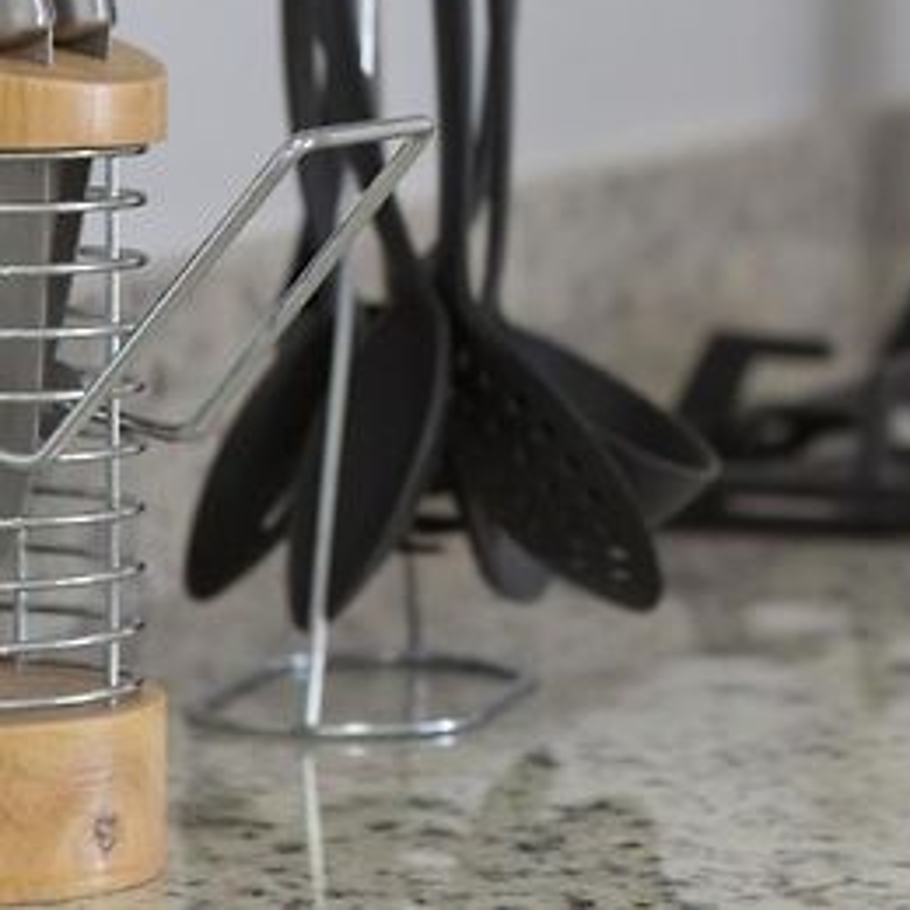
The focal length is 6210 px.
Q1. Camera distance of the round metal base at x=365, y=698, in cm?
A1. The range from the camera to the round metal base at x=365, y=698 is 192.1 centimetres.

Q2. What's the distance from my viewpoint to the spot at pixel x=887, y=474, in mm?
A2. The depth of the spot at pixel x=887, y=474 is 2229 millimetres.

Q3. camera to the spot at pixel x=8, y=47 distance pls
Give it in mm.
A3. The range from the camera to the spot at pixel x=8, y=47 is 1633 millimetres.

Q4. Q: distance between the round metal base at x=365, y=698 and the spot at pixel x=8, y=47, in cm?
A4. The actual distance between the round metal base at x=365, y=698 and the spot at pixel x=8, y=47 is close to 35.7 centimetres.

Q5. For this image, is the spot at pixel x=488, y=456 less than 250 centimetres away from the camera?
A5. yes

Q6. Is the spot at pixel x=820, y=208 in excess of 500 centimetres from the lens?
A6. no

